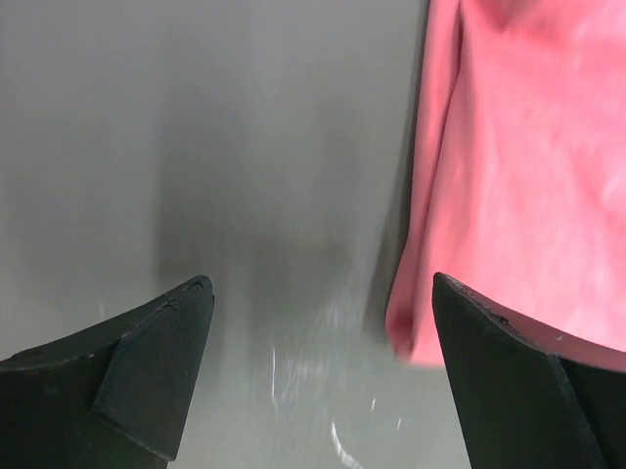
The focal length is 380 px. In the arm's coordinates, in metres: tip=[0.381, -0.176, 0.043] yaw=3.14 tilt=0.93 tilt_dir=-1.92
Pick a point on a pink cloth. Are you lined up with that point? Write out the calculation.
Pink cloth: pixel (518, 204)
Where the gripper would land if lowered vertically: (297, 276)
Gap right in the picture: about 0.115 m
Gap up in the picture: about 0.033 m
Picture right, in the arm's axes = (cos(yaw), sin(yaw)) = (cos(3.14), sin(3.14)) = (-1.000, 0.002)
Picture up, in the arm's axes = (-sin(yaw), cos(yaw)) = (-0.002, -1.000)
Move = gap right * picture right + gap up * picture up = 0.115 * (-1.000, 0.002) + 0.033 * (-0.002, -1.000) = (-0.115, -0.033) m
New position = tip + move = (0.381, -0.176) + (-0.115, -0.033) = (0.266, -0.209) m
Distance to move = sqrt((-0.115)^2 + (-0.033)^2) = 0.120 m
Lined up (within 0.02 m)? 0.120 >= 0.02, so no
